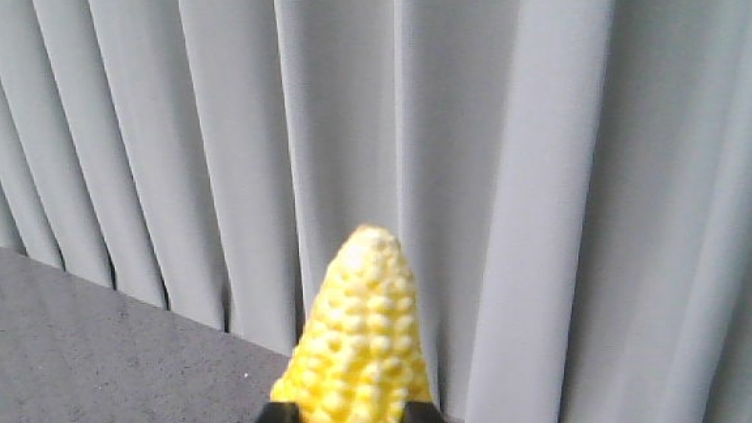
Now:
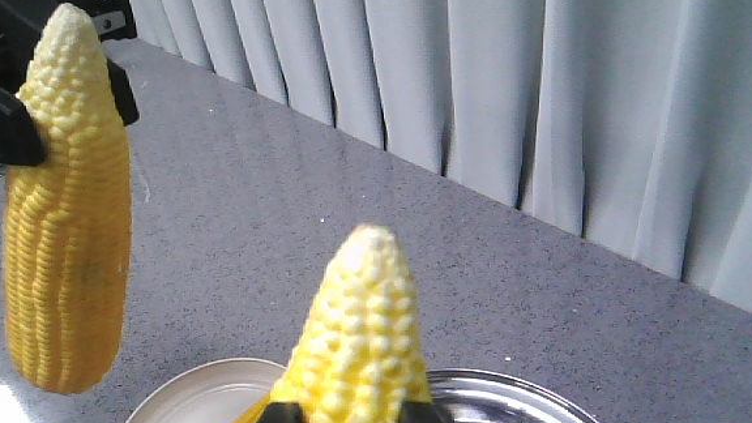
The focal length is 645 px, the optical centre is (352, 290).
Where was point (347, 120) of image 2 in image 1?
[127, 282]
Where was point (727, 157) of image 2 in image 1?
[455, 308]
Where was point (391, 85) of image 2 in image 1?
[166, 250]
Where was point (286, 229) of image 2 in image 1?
[58, 401]
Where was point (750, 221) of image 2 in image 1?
[481, 361]
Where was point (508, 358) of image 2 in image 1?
out of view
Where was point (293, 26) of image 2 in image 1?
[63, 195]
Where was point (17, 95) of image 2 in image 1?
out of view
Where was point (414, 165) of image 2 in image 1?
[197, 323]
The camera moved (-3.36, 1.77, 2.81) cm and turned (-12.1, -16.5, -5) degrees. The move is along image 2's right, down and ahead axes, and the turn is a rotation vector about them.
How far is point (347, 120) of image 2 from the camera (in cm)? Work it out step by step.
In image 1: (127, 282)
Lens distortion: small
Corrected for the turn = (127, 282) rotated by (12.1, 16.5, 5) degrees = (326, 136)
Parallax in x = 326 - 347 = -21 px
Pixels from centre = 326 - 352 = -26 px
Depth = (focal length * move right - pixels from centre * move ahead) / parallax = (645 * (-3.36) - (-26) * 2.81) / (-21) = (-2167.2 - (-73.06)) / (-21) = -2094.14 / (-21) = 99.7 cm
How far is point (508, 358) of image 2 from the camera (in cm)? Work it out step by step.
In image 1: out of view, so can't triangulate
Estimated depth: about 63.9 cm
